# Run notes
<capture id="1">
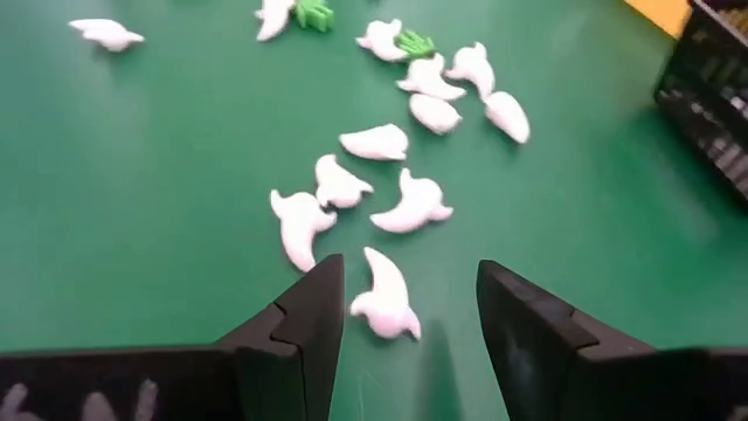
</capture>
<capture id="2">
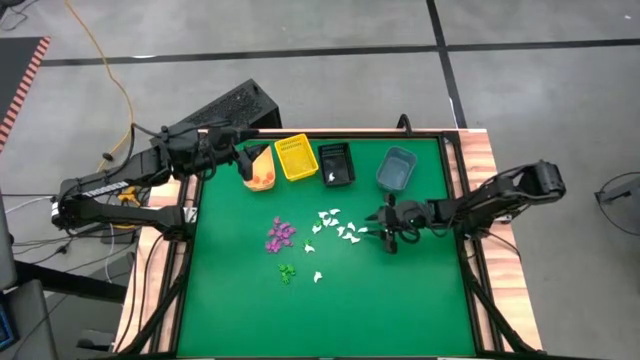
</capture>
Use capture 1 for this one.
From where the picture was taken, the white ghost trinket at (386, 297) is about 0.136 meters away.
